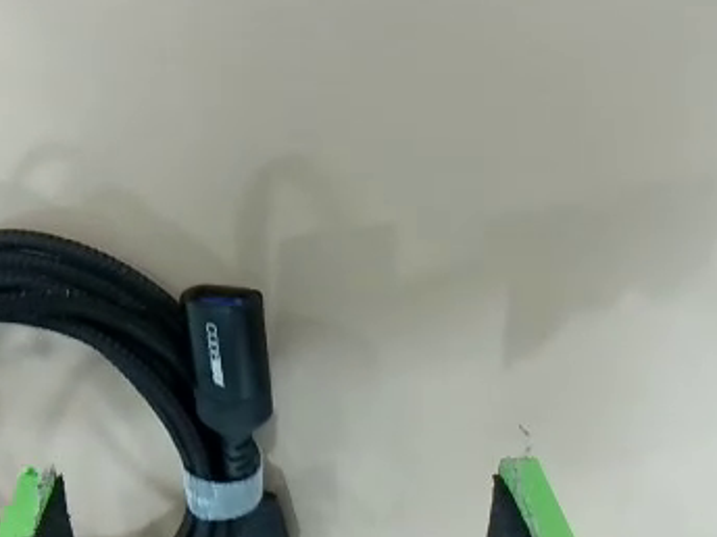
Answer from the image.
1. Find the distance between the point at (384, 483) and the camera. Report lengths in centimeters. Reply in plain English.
The camera is separated from the point at (384, 483) by 19.4 centimeters.
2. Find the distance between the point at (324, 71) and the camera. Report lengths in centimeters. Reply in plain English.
The camera is separated from the point at (324, 71) by 16.1 centimeters.
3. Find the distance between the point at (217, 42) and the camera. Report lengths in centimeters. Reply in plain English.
The camera is separated from the point at (217, 42) by 15.7 centimeters.
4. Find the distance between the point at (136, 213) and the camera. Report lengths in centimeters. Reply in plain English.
The camera is separated from the point at (136, 213) by 16.8 centimeters.
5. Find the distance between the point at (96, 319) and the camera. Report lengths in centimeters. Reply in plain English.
The camera is separated from the point at (96, 319) by 15.6 centimeters.
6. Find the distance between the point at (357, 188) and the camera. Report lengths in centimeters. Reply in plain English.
The camera is separated from the point at (357, 188) by 17.0 centimeters.
